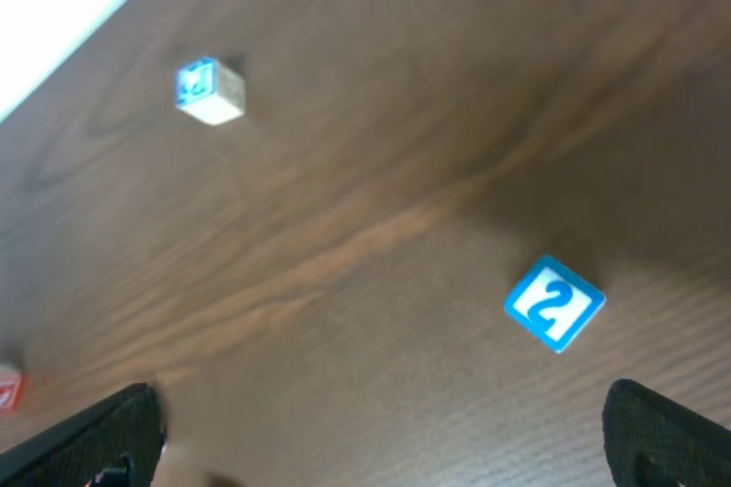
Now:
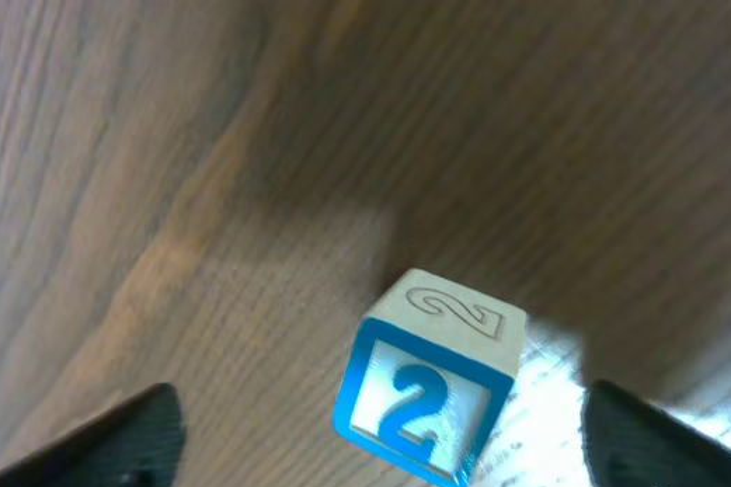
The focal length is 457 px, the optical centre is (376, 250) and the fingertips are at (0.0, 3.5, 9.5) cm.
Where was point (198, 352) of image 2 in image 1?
[398, 279]
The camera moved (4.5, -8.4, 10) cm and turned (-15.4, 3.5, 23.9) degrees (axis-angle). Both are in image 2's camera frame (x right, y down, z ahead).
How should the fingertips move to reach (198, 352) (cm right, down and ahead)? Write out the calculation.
Same point in image 1: (398, 279)
Lens distortion: small
Without the rotation = (398, 279) rotated by (15.4, -3.5, -23.9) degrees = (355, 153)
Disparity in y = 153 - 352 = -199 px
Pixels from centre = 153 - 250 = -97 px
Depth = (focal length · move down - pixels from centre · move ahead) / disparity = (457 · (-8.4) - (-97) · 10) / (-199) = (-3838.8 - (-970)) / (-199) = -2868.8 / (-199) = 14.4 cm
Right of the camera = (x - centre x) · depth / focal length = (198 - 376) · 14.4 / 457 = -5.6 cm
Down from the camera = (y - centre y) · depth / focal length = (352 - 250) · 14.4 / 457 = 3.2 cm
From the fingertips = (right, down, depth) - fingertips = (-5.6, 3.2, 14.4) - (0.0, 3.5, 9.5) = (-5.6, -0.3, 4.9) cm
Between the fingers? no
